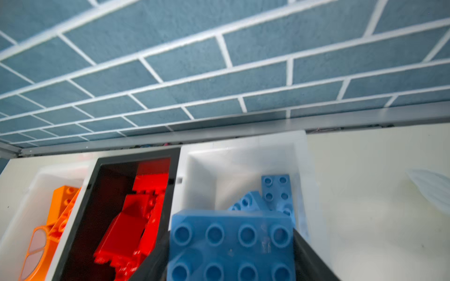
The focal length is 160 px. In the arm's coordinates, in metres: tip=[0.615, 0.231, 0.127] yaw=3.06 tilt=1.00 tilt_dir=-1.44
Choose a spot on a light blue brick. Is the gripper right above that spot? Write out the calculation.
Light blue brick: pixel (231, 243)
Spot straight below the gripper: (228, 235)
Error right in the image ≈ 0.009 m
Error up in the image ≈ -0.003 m
Image right, in the arm's axes = (cos(yaw), sin(yaw)) = (cos(3.06), sin(3.06)) = (-0.997, 0.082)
Image up, in the arm's axes = (-sin(yaw), cos(yaw)) = (-0.082, -0.997)
Move = error right × image right + error up × image up = 0.009 × (-0.997, 0.082) + (-0.003) × (-0.082, -0.997) = (-0.009, 0.004) m
Goal = tip + move = (0.615, 0.231) + (-0.009, 0.004) = (0.606, 0.235) m
Length of the move = √((-0.009)² + 0.004²) = 0.010 m
Lined up (within 0.02 m)? 0.010 < 0.02, so yes
